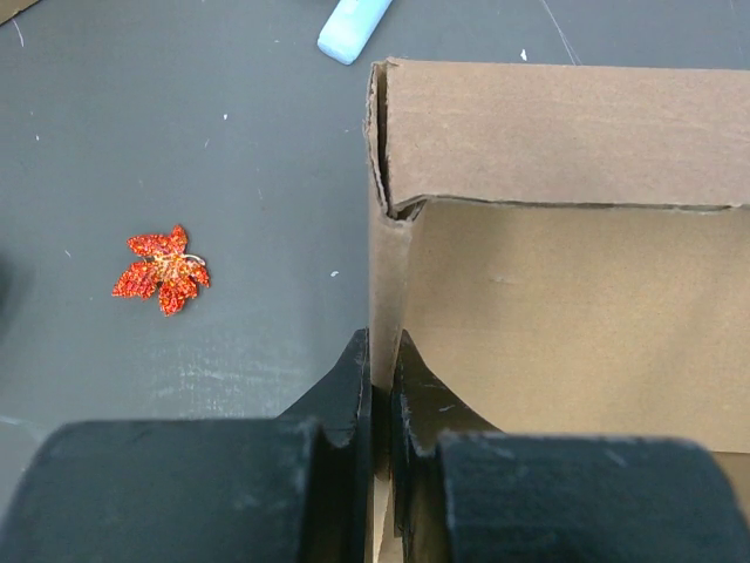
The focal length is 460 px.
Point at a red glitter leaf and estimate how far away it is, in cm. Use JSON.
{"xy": [172, 269], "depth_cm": 23.6}
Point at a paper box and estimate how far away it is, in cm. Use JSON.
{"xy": [560, 222], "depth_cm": 15.2}
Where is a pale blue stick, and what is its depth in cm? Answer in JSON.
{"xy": [353, 22], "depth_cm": 24.1}
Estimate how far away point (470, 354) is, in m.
0.19
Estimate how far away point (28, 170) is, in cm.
24.9
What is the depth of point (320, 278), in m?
0.24
